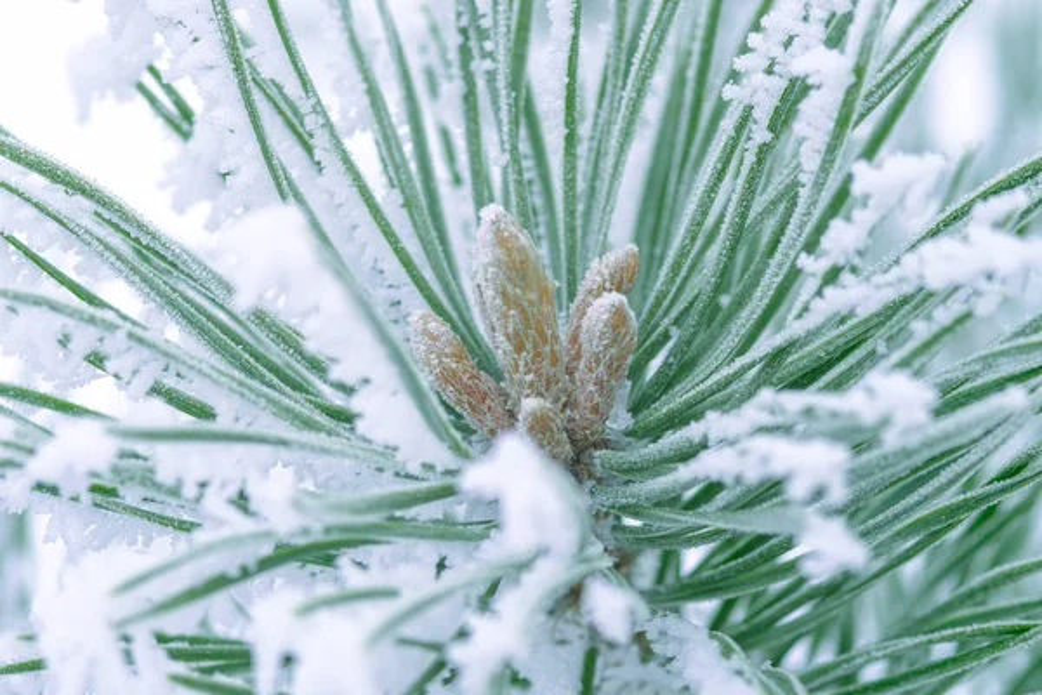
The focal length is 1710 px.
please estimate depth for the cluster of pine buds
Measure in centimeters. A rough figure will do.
16 cm
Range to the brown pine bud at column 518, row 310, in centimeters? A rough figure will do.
16 cm
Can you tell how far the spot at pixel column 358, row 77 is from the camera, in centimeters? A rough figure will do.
18 cm
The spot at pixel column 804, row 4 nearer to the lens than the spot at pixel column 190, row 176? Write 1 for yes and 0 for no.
1
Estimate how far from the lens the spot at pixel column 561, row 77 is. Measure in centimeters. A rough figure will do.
17 cm
